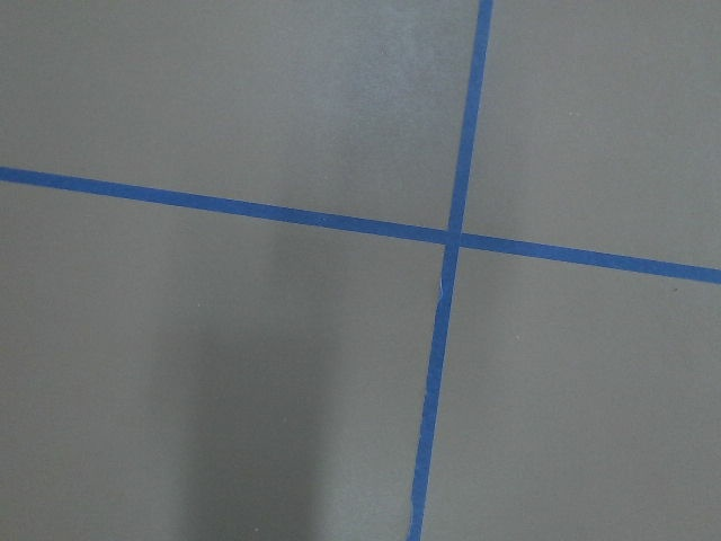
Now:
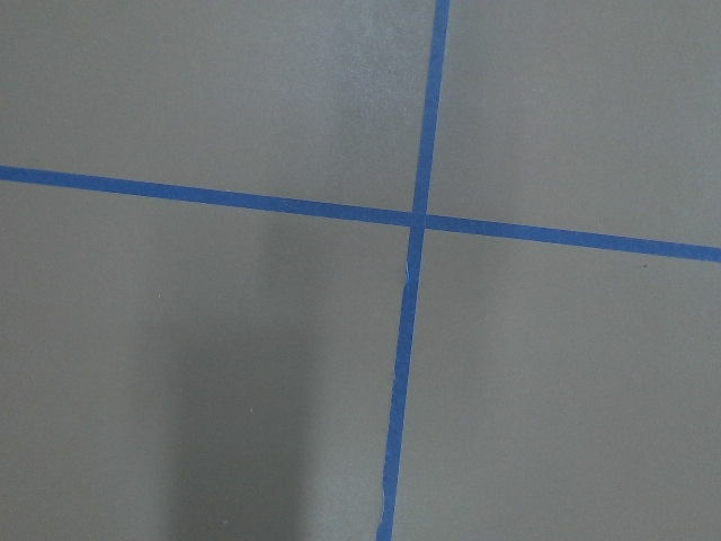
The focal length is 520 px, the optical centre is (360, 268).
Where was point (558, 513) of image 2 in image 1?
[583, 531]
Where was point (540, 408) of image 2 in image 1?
[568, 427]
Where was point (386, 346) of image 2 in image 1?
[419, 361]
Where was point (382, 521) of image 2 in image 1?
[410, 533]
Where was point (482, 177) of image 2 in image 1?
[517, 198]
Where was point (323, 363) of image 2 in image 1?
[357, 376]
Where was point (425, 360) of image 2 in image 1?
[456, 376]
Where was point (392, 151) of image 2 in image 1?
[429, 170]
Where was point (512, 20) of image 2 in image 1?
[550, 45]
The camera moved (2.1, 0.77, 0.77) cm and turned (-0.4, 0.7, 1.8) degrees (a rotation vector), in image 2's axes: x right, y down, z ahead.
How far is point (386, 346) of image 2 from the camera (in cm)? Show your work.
Match in image 1: (419, 361)
Lens distortion: small
Corrected for the turn = (419, 361) rotated by (0.4, -0.7, -1.8) degrees = (415, 355)
Parallax in x = 415 - 386 = 29 px
Pixels from centre = 415 - 360 = 55 px
Depth = (focal length * move right - pixels from centre * move ahead) / parallax = (520 * 2.1 - 55 * 0.77) / 29 = (1092 - 42.35) / 29 = 1049.65 / 29 = 36.2 cm
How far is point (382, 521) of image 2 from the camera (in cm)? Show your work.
Match in image 1: (410, 533)
Lens distortion: small
Corrected for the turn = (410, 533) rotated by (0.4, -0.7, -1.8) degrees = (412, 527)
Parallax in x = 412 - 382 = 30 px
Pixels from centre = 412 - 360 = 52 px
Depth = (focal length * move right - pixels from centre * move ahead) / parallax = (520 * 2.1 - 52 * 0.77) / 30 = (1092 - 40.04) / 30 = 1051.96 / 30 = 35.1 cm
